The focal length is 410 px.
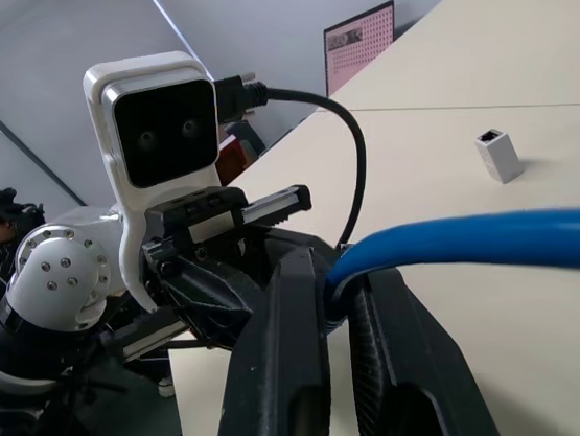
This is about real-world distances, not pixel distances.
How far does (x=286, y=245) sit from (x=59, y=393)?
0.692ft

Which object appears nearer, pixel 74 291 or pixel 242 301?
pixel 242 301

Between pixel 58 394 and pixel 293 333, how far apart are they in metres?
0.27

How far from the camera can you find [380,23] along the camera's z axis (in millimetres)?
1021

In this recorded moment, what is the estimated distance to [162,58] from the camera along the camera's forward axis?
0.519 ft

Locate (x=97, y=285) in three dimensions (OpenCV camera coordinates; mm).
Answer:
(-110, 39, 233)

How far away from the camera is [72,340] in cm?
25.1

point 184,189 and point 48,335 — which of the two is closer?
point 184,189

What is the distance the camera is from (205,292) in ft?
0.43

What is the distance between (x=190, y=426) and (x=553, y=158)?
0.32m

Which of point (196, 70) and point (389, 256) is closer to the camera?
point (389, 256)

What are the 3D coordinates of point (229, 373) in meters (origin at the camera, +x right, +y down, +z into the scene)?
(-0.010, 0.025, 0.065)

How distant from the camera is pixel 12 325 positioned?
23.7cm

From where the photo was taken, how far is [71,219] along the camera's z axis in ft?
0.78

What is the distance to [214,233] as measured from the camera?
0.17m

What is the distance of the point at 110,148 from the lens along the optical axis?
0.498ft

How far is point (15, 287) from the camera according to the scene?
0.23 metres

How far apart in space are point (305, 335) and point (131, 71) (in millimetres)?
123

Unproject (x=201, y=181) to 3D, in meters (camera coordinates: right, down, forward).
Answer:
(-0.037, -0.015, 0.174)

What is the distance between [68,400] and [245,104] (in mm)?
240

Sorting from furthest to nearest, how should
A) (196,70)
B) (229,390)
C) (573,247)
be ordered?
(196,70), (229,390), (573,247)

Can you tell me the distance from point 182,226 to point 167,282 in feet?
0.07

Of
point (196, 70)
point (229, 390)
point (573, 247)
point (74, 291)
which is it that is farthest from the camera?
point (74, 291)
